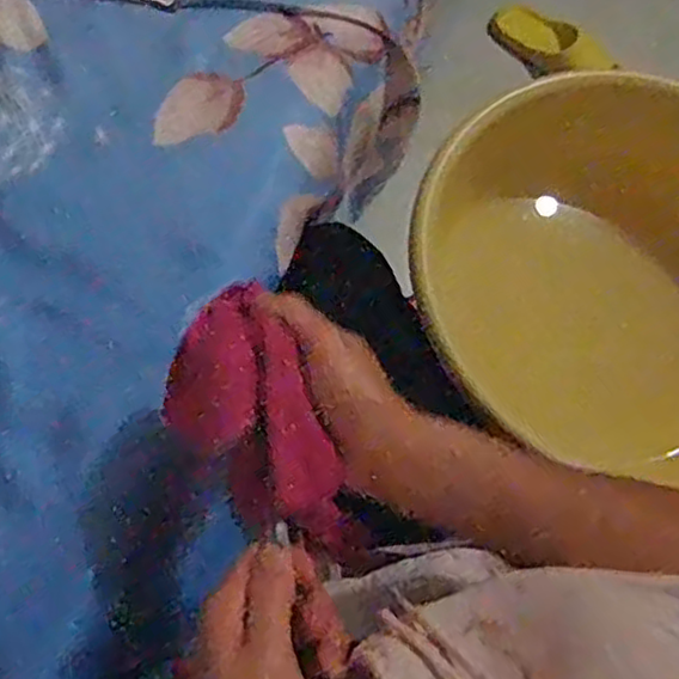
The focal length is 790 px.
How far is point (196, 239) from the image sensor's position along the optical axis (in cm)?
62.0

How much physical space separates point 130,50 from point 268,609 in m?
0.482

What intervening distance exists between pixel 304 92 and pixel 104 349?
28.3 cm

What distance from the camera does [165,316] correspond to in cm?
59.5

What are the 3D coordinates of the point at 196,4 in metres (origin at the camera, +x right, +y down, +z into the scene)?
(-0.129, -0.304, 0.674)

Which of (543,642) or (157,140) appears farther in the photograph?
(157,140)

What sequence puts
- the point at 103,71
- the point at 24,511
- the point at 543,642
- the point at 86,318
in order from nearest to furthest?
the point at 543,642 < the point at 24,511 < the point at 86,318 < the point at 103,71

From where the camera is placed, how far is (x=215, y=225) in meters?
0.626

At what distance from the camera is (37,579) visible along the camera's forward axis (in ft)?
1.673

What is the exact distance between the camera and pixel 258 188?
25.24 inches

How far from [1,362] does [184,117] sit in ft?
0.838

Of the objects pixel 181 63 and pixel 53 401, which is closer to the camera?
pixel 53 401

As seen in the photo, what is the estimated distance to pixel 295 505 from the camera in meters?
0.443

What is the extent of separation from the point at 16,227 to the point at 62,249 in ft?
0.133

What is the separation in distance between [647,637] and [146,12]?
1.968 ft

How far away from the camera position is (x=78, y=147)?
0.620 m

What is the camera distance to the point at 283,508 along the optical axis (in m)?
0.441

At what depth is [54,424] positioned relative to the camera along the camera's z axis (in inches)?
21.87

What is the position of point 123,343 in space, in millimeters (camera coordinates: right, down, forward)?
(-164, 3, 584)

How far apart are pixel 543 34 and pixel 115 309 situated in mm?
1104

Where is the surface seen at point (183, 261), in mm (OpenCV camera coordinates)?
(-125, -62, 613)

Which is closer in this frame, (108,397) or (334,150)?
(108,397)

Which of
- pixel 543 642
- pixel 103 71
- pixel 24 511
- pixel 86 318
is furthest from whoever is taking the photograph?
pixel 103 71
